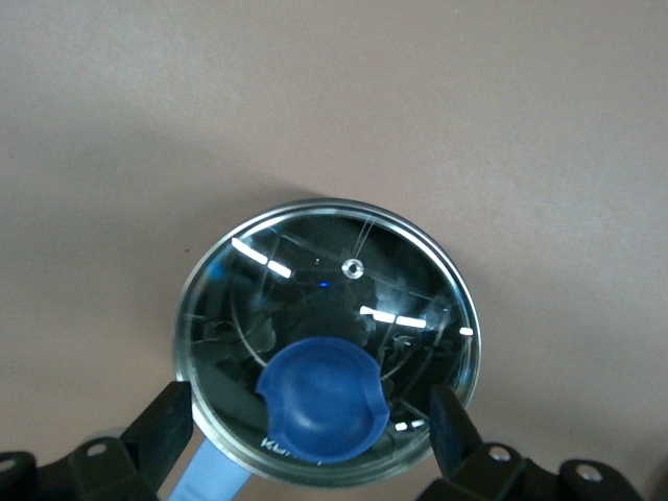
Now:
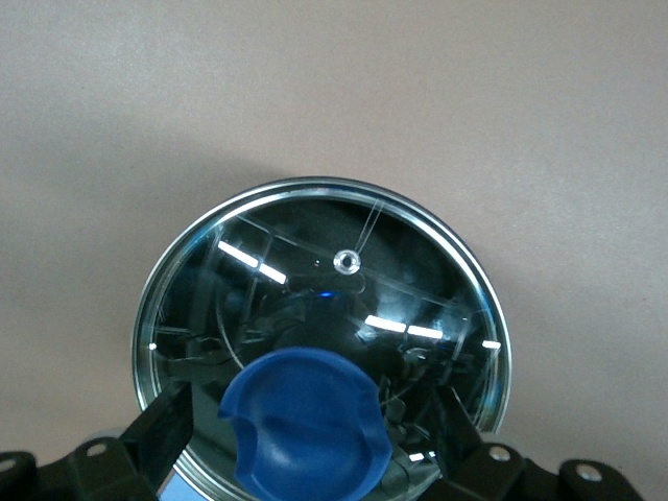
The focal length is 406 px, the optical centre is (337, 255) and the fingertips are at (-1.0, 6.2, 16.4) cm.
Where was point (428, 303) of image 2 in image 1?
[415, 298]
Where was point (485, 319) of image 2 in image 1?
[460, 313]
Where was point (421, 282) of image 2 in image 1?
[410, 280]
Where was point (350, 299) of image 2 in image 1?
[354, 296]
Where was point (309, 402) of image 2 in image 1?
[326, 379]
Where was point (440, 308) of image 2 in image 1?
[426, 303]
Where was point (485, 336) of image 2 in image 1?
[461, 325]
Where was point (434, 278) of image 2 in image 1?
[421, 276]
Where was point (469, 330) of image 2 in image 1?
[448, 321]
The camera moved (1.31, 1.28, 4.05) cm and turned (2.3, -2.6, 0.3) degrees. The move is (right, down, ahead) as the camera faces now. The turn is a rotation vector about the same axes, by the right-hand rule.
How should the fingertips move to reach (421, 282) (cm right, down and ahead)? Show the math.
Match in image 1: (410, 280)
Lens distortion: small, but the point shifts too little to triangulate reliably
Estimated depth ~ 19.7 cm
Right of the camera = (x - centre x) * depth / focal length = (421 - 337) * 19.7 / 406 = 4.1 cm
Down from the camera = (y - centre y) * depth / focal length = (282 - 255) * 19.7 / 406 = 1.3 cm
From the fingertips = (right, down, depth) - fingertips = (4.1, 1.3, 19.7) - (-1.0, 6.2, 16.4) = (5.1, -4.9, 3.3) cm
Would closing now pinch that exact spot? no
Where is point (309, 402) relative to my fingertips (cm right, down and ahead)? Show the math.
Match in image 1: (326, 379)
Lens distortion: small
Corrected for the turn = (326, 379) rotated by (-2.3, 2.6, -0.3) degrees = (345, 397)
Shift in x = 345 - 309 = 36 px
Pixels from centre = 345 - 337 = 8 px
Depth = (focal length * move right - pixels from centre * move ahead) / shift = (406 * 1.31 - 8 * 4.05) / 36 = (531.86 - 32.4) / 36 = 499.46 / 36 = 13.9 cm
Right of the camera = (x - centre x) * depth / focal length = (309 - 337) * 13.9 / 406 = -1.0 cm
Down from the camera = (y - centre y) * depth / focal length = (402 - 255) * 13.9 / 406 = 5.0 cm
From the fingertips = (right, down, depth) - fingertips = (-1.0, 5.0, 13.9) - (-1.0, 6.2, 16.4) = (0.0, -1.2, -2.5) cm
Would closing now pinch that exact spot? maybe
